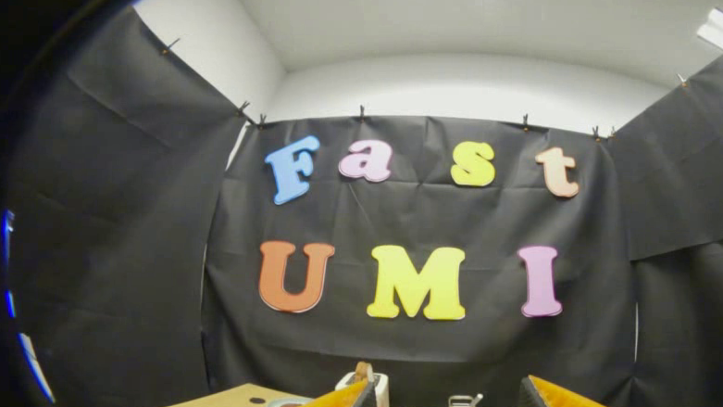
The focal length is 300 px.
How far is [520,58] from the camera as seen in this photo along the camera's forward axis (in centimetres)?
197.2

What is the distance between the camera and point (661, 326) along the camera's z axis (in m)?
0.56

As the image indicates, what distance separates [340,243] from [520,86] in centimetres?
168.8

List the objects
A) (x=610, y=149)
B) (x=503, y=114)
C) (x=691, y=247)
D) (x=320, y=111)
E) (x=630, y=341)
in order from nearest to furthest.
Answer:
(x=691, y=247), (x=630, y=341), (x=610, y=149), (x=503, y=114), (x=320, y=111)

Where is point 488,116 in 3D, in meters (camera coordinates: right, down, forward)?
(0.700, -0.624, 1.632)

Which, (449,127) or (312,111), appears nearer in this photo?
(449,127)

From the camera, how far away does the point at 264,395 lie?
2.661ft

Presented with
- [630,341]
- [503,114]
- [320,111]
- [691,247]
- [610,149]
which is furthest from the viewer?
[320,111]

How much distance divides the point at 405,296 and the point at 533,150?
968 millimetres

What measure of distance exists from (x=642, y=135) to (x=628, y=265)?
0.69 meters

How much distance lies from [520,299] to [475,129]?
98.4 centimetres

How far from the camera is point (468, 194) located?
120.8 centimetres

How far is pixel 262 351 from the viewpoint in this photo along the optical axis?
3.373 ft

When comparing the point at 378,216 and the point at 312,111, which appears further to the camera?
the point at 312,111

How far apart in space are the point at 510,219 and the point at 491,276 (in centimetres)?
28.7

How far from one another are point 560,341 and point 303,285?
1.00 meters

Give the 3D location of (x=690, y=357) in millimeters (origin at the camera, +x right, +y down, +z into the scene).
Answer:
(970, 489, 373)

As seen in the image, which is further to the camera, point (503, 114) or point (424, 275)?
point (503, 114)

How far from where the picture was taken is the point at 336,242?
1219 millimetres

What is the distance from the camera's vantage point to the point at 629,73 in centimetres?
157.7

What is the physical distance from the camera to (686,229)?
56.6 cm

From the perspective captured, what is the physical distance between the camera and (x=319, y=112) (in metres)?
2.06

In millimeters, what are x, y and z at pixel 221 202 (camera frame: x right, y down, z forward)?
(-737, -42, 1475)
